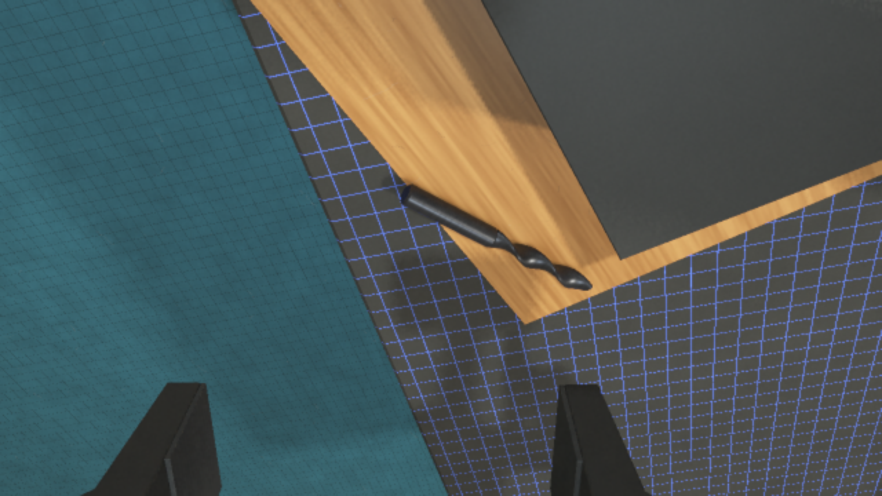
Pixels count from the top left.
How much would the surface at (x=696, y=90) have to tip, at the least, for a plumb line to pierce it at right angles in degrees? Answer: 0 degrees
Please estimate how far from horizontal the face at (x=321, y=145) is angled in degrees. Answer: 0 degrees
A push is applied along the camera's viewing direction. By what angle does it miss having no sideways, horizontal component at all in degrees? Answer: 43 degrees
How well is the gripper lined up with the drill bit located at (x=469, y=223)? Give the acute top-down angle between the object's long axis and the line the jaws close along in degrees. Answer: 35 degrees
